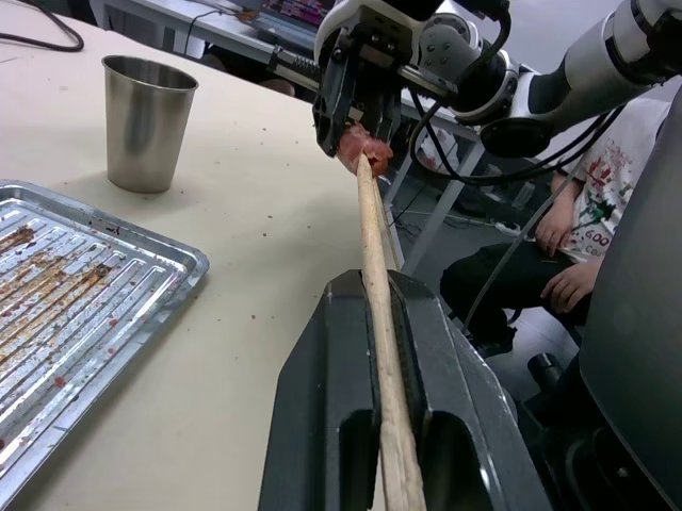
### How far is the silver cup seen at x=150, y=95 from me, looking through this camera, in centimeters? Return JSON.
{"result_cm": 28.6}

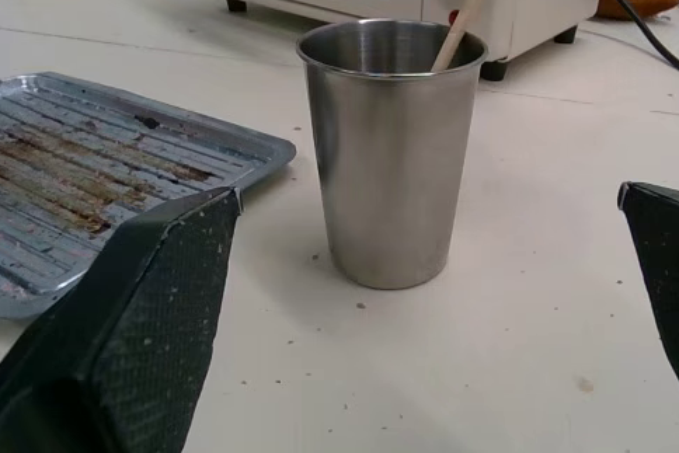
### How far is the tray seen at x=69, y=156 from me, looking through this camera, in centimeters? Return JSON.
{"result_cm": 27.4}

